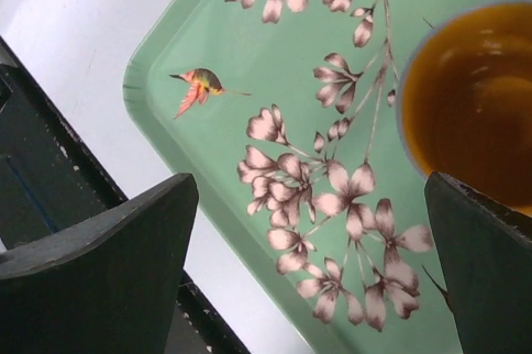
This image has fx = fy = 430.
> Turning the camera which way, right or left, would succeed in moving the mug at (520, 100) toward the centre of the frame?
Right.
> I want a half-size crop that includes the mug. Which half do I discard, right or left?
Left.
